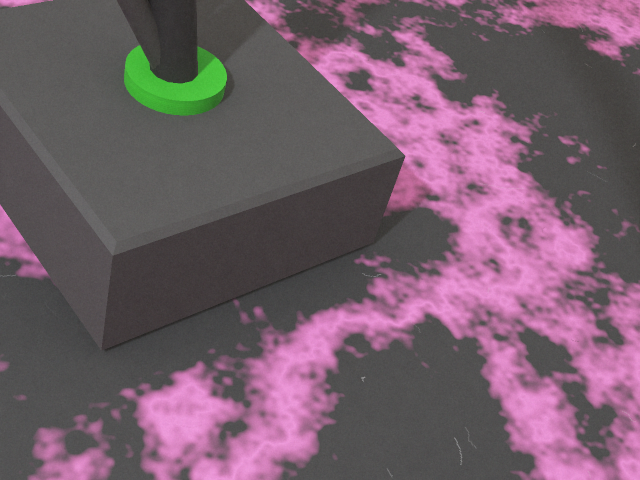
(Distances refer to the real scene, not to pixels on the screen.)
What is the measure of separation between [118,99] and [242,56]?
0.05m

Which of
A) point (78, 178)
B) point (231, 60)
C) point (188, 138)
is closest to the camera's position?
point (78, 178)

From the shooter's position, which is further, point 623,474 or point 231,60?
point 231,60

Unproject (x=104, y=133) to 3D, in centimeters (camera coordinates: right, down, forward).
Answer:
(-5.7, -2.8, 26.2)

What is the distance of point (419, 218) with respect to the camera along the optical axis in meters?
0.33

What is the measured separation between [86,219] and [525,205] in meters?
0.17

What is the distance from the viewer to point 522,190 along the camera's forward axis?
1.156 feet

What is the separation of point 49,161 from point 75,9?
0.07 meters

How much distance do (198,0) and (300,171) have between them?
8.3 centimetres

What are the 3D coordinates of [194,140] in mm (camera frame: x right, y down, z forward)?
(-34, -27, 268)

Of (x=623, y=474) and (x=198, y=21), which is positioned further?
(x=198, y=21)

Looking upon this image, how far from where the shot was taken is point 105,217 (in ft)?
0.79

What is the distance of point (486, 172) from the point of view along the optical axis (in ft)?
1.17

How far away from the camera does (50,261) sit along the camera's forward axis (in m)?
0.27

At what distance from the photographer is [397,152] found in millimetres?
286

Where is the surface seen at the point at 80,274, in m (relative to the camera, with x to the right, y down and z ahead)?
(-0.061, 0.009, 0.254)

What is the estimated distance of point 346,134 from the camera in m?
0.28

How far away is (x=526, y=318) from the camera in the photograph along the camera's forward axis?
0.31 m

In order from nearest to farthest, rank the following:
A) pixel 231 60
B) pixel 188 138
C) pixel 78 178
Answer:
pixel 78 178 < pixel 188 138 < pixel 231 60

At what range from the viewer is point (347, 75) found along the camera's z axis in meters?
0.38

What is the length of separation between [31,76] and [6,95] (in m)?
0.01

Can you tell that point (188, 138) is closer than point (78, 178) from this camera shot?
No

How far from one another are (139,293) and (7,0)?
166 mm
